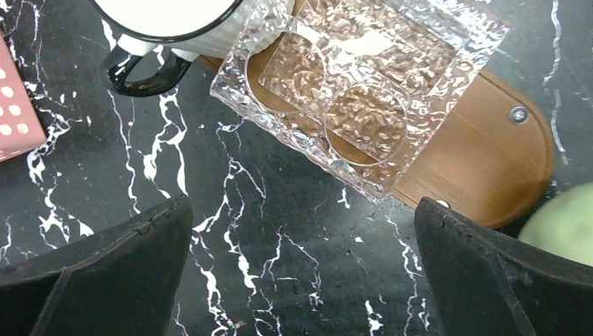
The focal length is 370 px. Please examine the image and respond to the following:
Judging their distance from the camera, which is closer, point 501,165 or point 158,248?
point 158,248

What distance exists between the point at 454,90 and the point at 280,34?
81mm

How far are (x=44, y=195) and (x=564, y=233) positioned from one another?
38.2 centimetres

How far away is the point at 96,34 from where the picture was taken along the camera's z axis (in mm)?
295

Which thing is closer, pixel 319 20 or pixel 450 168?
pixel 319 20

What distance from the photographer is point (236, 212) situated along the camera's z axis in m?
0.304

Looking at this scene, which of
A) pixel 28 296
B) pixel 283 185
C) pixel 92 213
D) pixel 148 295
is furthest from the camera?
pixel 92 213

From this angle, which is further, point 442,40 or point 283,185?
point 283,185

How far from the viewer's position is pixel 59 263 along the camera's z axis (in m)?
0.082

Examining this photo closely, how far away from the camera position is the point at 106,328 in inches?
3.47

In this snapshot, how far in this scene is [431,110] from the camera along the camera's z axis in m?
0.163

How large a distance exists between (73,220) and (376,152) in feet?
0.932

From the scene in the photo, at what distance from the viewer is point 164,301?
0.403 feet

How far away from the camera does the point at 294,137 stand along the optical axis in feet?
0.588

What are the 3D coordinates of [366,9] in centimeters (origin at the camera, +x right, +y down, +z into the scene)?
(3.1, -7.0, 16.3)

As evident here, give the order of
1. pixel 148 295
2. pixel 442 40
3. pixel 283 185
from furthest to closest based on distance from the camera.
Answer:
pixel 283 185
pixel 442 40
pixel 148 295

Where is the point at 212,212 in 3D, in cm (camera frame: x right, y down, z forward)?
(-6.8, 3.6, 30.7)

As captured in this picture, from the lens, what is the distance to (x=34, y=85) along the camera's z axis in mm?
311

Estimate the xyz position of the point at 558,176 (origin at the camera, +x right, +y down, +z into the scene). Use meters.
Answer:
(0.189, 0.006, 0.259)

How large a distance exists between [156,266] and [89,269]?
0.036 metres

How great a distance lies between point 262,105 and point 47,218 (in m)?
0.266

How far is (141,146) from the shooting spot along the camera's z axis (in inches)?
12.06

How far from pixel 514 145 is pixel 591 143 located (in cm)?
6.8
